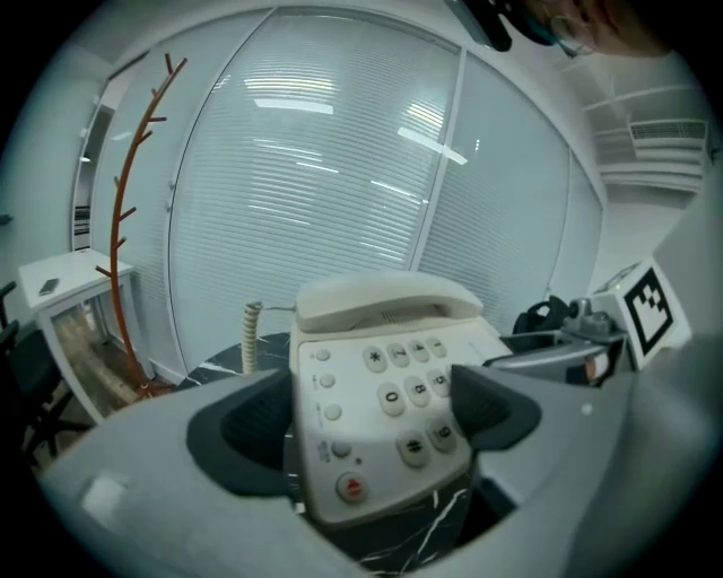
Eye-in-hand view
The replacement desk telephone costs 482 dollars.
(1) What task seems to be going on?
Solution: Using a gripper to handle a desk telephone
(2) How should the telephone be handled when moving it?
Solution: Hold the base steady and keep it level so the handset doesn't slide off, and take care not to pull the coiled cord.
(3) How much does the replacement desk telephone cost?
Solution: 482 dollars
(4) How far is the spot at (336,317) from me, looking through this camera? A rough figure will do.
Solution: Along the camera's viewing axis, the spot at (336,317) is 4 inches out.
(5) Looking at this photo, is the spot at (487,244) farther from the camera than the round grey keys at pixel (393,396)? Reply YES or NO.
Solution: YES
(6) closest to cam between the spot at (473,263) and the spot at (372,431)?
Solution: Out of the spot at (473,263) and the spot at (372,431), closest to the camera is the spot at (372,431).
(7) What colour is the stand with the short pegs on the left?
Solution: The stand is reddish-brown.
